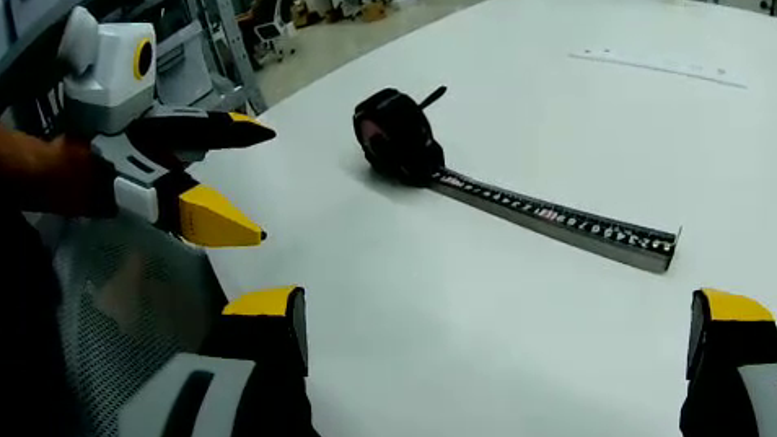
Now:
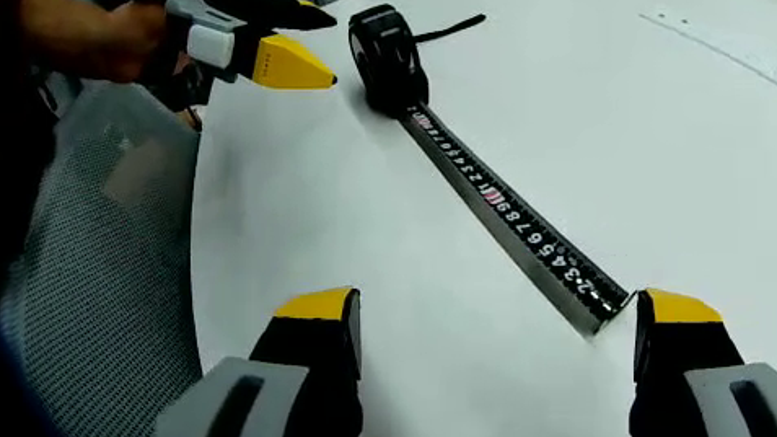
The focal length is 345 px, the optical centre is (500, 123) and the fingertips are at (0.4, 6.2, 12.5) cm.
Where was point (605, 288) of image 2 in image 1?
[661, 237]
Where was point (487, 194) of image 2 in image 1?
[544, 215]
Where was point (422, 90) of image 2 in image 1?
[439, 157]
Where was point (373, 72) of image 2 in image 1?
[393, 150]
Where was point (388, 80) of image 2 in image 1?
[408, 155]
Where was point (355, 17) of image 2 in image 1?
[365, 104]
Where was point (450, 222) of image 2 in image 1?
[524, 247]
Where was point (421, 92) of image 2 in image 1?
[438, 159]
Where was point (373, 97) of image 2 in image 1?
[395, 173]
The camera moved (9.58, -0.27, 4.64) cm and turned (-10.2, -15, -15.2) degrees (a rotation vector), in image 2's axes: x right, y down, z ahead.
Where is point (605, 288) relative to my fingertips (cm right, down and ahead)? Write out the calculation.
Same point in image 1: (661, 237)
Lens distortion: significant, but it mostly cancels in the depth
Corrected for the turn = (661, 237) rotated by (10.2, 15, 15.2) degrees = (740, 239)
Shift in x = 740 - 605 = 135 px
Pixels from centre = 740 - 500 = 240 px
Depth = (focal length * move right - pixels from centre * move ahead) / shift = (345 * 9.58 - 240 * 4.64) / 135 = (3305.1 - 1113.6) / 135 = 2191.5 / 135 = 16.2 cm
Right of the camera ~ 5.6 cm
Down from the camera ~ 8.7 cm
Offset = (right, down, depth) - fingertips = (5.6, 8.7, 16.2) - (0.4, 6.2, 12.5) = (5.2, 2.5, 3.7) cm
Between the fingers? no
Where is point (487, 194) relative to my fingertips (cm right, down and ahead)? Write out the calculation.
Same point in image 1: (544, 215)
Lens distortion: small
Corrected for the turn = (544, 215) rotated by (10.2, 15, 15.2) degrees = (618, 176)
Shift in x = 618 - 487 = 131 px
Pixels from centre = 618 - 500 = 118 px
Depth = (focal length * move right - pixels from centre * move ahead) / shift = (345 * 9.58 - 118 * 4.64) / 131 = (3305.1 - 547.52) / 131 = 2757.58 / 131 = 21.1 cm
Right of the camera = (x - centre x) * depth / focal length = (487 - 500) * 21.1 / 345 = -0.8 cm
Down from the camera = (y - centre y) * depth / focal length = (194 - 123) * 21.1 / 345 = 4.3 cm
Offset = (right, down, depth) - fingertips = (-0.8, 4.3, 21.1) - (0.4, 6.2, 12.5) = (-1.2, -1.9, 8.6) cm
Between the fingers? no
